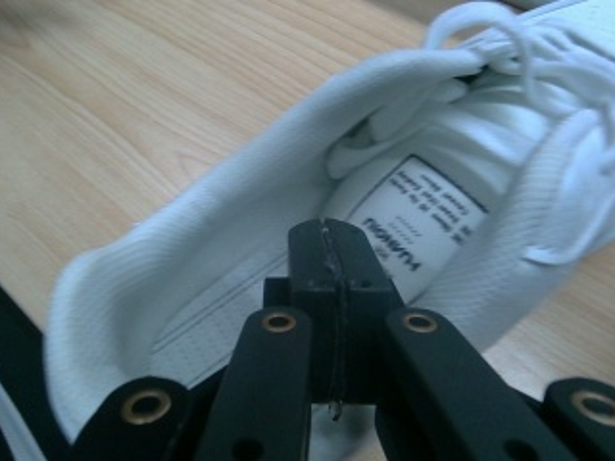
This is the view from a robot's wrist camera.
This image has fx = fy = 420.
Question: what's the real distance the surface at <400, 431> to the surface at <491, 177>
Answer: 8.3 centimetres

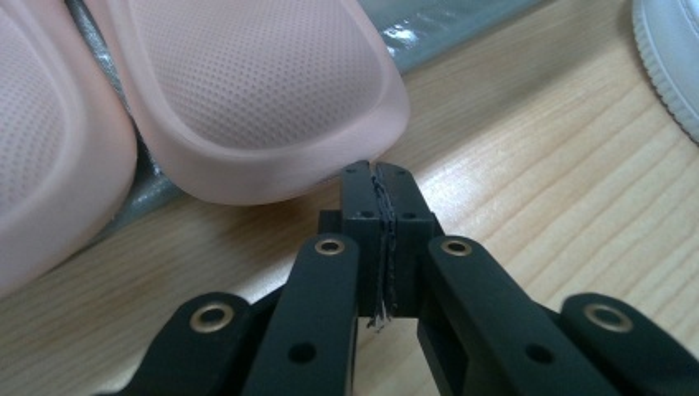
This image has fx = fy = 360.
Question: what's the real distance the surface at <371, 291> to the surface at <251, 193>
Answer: 4.9 centimetres

